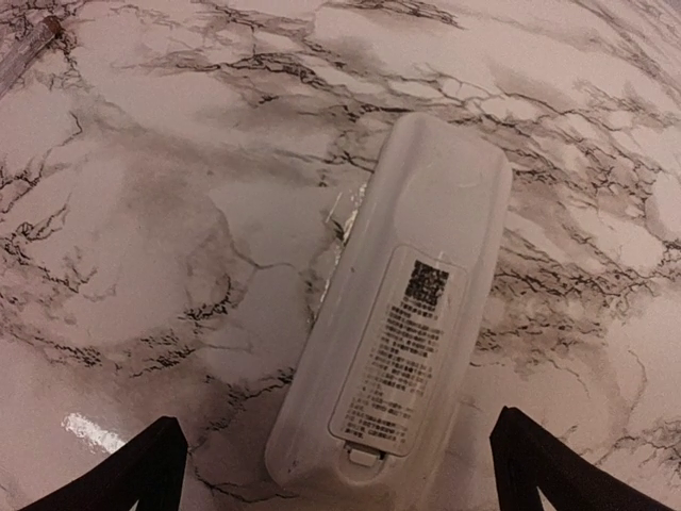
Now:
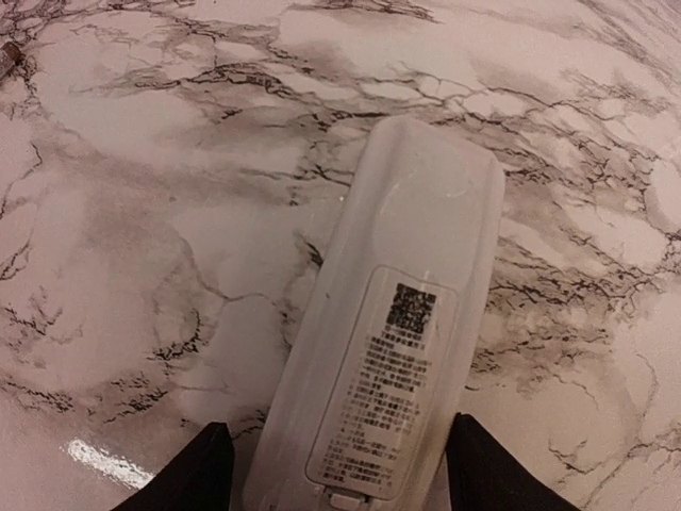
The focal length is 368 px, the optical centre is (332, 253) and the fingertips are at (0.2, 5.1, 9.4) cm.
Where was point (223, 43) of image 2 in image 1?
[262, 33]
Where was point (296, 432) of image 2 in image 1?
[321, 390]
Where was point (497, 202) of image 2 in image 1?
[504, 195]
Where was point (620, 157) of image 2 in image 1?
[625, 166]
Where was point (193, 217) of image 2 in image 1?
[229, 191]
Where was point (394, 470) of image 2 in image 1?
[407, 428]
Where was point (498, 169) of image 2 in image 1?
[506, 166]
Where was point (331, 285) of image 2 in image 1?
[356, 260]
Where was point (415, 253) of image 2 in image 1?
[431, 235]
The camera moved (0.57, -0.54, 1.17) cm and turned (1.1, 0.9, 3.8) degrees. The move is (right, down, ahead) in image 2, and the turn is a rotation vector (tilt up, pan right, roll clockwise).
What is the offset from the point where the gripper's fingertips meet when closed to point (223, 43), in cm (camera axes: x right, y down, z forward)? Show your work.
In image 1: (262, 33)
Lens distortion: too large to triangulate
Estimated depth: about 13.7 cm
Right of the camera: about -4.7 cm
Down from the camera: about -9.1 cm
From the fingertips = (right, down, depth) - fingertips = (-4.7, -9.1, 13.7) - (0.2, 5.1, 9.4) = (-4.9, -14.2, 4.3) cm
Is that point where the fingertips would close? no
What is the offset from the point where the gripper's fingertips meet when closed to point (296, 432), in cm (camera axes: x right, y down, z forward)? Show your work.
In image 1: (321, 390)
Lens distortion: too large to triangulate
Estimated depth: about 8.1 cm
Right of the camera: about -0.9 cm
Down from the camera: about 4.3 cm
From the fingertips = (right, down, depth) - fingertips = (-0.9, 4.3, 8.1) - (0.2, 5.1, 9.4) = (-1.1, -0.8, -1.3) cm
Is that point where the fingertips would close? maybe
